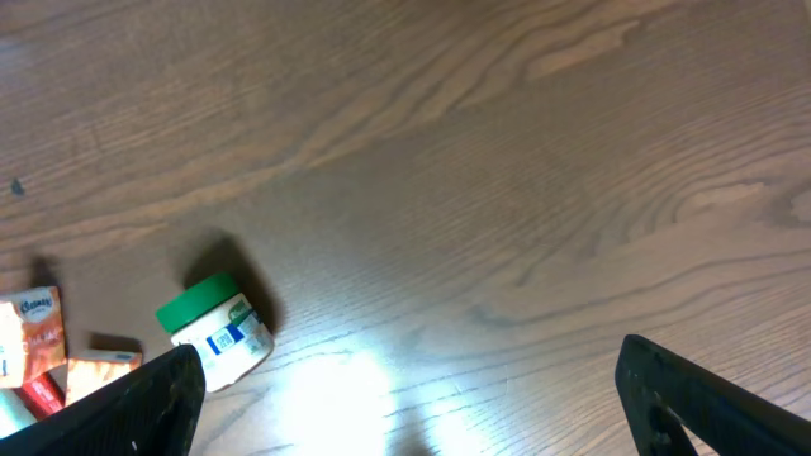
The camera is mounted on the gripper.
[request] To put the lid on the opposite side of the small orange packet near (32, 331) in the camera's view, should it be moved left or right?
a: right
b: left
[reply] b
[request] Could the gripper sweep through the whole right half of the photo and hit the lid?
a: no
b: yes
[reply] a
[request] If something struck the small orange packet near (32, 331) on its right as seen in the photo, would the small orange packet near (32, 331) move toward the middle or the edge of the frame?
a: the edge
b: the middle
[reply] a
